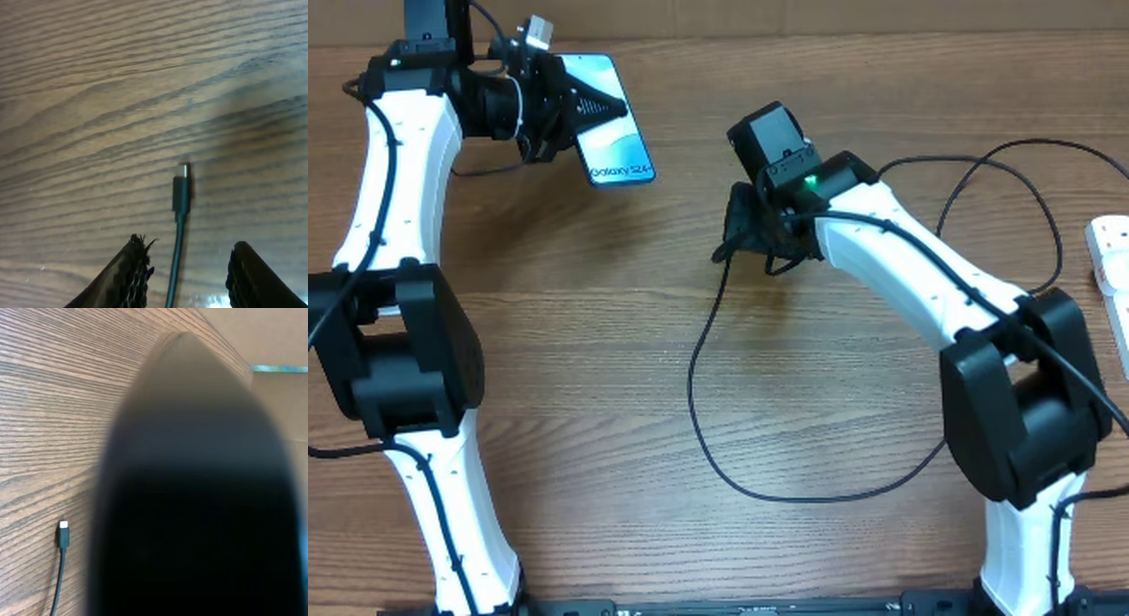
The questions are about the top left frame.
* **TCP lateral offset to the charger near 177,244 (cm; count right as positive):** -1.1
* **the charger near 177,244 along-axis offset from the fingertips (cm):** 5.6
